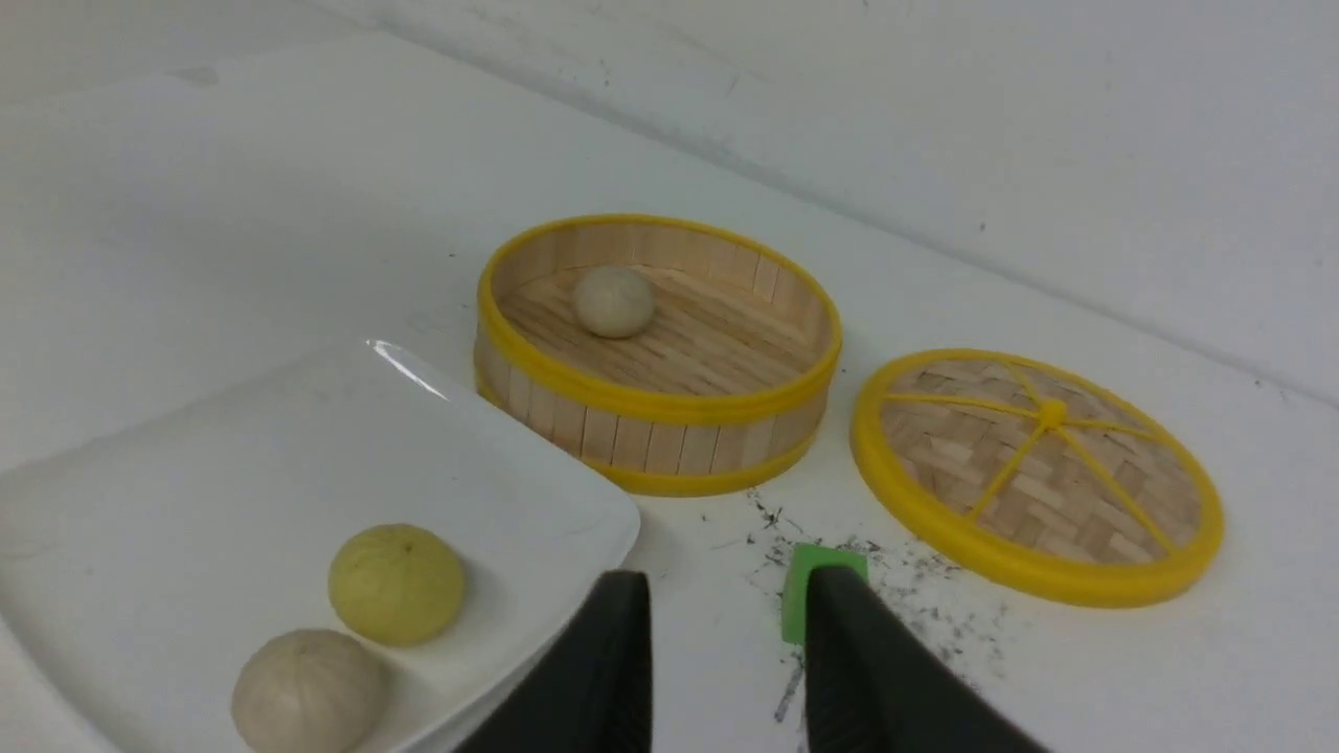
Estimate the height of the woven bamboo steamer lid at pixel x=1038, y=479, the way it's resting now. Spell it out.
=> Four centimetres
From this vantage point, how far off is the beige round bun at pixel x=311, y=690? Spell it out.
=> Thirty-four centimetres
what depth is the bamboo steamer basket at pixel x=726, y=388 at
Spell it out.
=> Fifty-seven centimetres
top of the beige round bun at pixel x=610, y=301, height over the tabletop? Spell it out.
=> Six centimetres
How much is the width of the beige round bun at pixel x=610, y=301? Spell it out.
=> Five centimetres
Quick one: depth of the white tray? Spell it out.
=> Forty-two centimetres
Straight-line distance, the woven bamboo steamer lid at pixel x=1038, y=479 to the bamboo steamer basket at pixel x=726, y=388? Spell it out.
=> Eighteen centimetres
